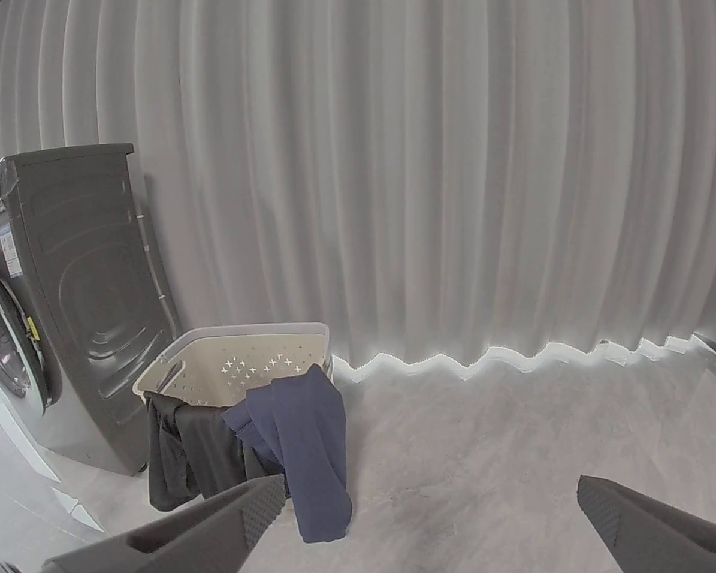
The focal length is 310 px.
Say whether pixel (x=561, y=497) sits closer to the lens than pixel (x=511, y=323) does.
Yes.
depth from camera for pixel (x=224, y=107)
904 millimeters.
In terms of depth, which comes first from the camera: pixel (x=324, y=125) or pixel (x=428, y=467)?
Pixel (x=428, y=467).
Could you tell me how far apart pixel (x=428, y=467) and pixel (x=224, y=107) really are?
1189 millimeters.
